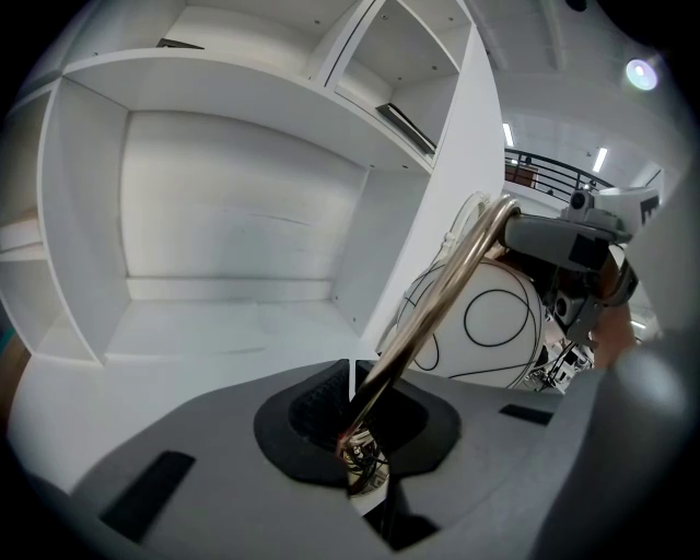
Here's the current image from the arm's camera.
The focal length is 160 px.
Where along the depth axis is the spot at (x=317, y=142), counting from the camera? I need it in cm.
36.2
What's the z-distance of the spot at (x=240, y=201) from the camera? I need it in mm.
352
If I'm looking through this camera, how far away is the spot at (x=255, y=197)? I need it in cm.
36.9
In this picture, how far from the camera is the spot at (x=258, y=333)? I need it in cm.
39.1
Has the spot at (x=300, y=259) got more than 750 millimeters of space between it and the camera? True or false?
false
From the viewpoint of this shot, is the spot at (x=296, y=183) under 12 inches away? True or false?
false
